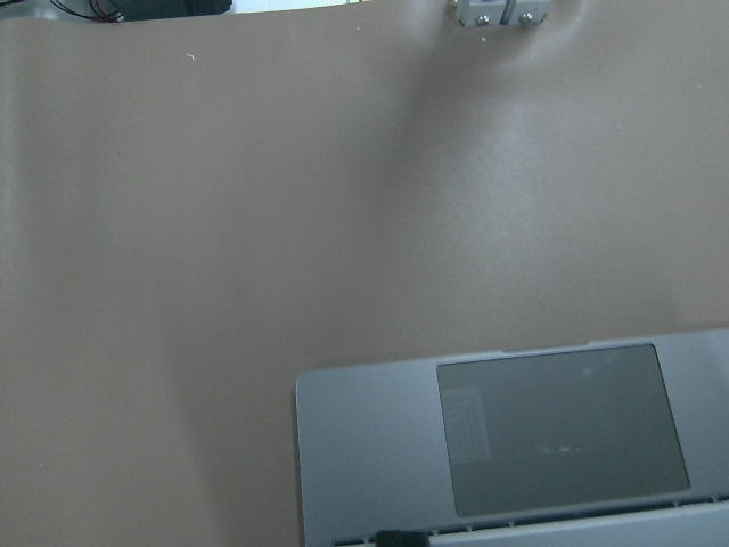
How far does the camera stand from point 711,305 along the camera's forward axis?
13.51 inches

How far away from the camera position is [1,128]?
0.36m

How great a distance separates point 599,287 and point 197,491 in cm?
27.7

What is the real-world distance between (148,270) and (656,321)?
327 millimetres

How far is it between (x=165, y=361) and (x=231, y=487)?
0.08 metres

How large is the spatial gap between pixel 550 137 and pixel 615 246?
8.9cm

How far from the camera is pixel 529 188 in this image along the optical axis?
0.36m

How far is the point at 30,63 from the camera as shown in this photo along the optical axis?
378 mm

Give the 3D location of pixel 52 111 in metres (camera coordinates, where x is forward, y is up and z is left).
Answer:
(0.369, 0.116, 0.218)

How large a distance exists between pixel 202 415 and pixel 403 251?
160 mm

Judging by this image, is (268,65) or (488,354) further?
(268,65)

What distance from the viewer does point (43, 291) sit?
332 mm

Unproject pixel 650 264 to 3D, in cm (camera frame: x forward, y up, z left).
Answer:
(35.0, 0.8, -18.9)

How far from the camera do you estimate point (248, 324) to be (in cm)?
33.1

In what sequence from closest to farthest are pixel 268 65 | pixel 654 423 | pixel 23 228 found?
pixel 654 423
pixel 23 228
pixel 268 65

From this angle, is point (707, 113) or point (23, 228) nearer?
point (23, 228)

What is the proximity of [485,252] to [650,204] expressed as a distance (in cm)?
12.2

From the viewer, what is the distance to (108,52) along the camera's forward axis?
0.38 m

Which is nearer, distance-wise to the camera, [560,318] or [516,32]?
[560,318]

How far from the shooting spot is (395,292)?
339 millimetres

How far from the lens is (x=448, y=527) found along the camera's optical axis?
0.29m

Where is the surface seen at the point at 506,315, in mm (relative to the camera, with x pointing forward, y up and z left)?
(337, -24, -90)

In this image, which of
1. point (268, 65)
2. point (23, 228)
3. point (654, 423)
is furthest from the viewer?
point (268, 65)
